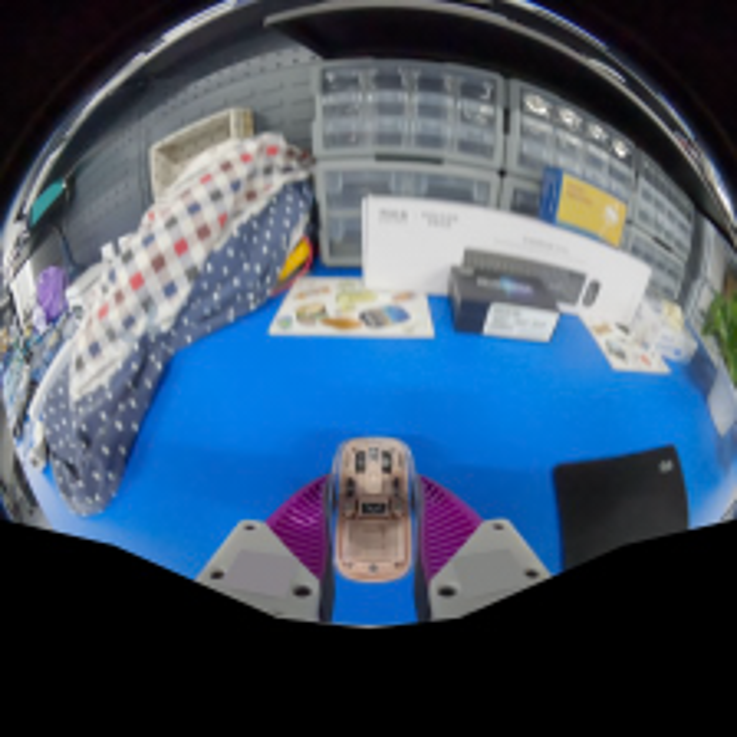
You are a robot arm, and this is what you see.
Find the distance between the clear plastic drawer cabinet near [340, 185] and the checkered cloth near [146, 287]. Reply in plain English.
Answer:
12.4 inches
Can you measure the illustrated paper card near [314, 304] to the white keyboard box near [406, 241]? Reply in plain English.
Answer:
They're about 6.3 inches apart.
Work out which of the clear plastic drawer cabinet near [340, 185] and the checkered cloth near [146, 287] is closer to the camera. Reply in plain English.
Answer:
Closer: the checkered cloth
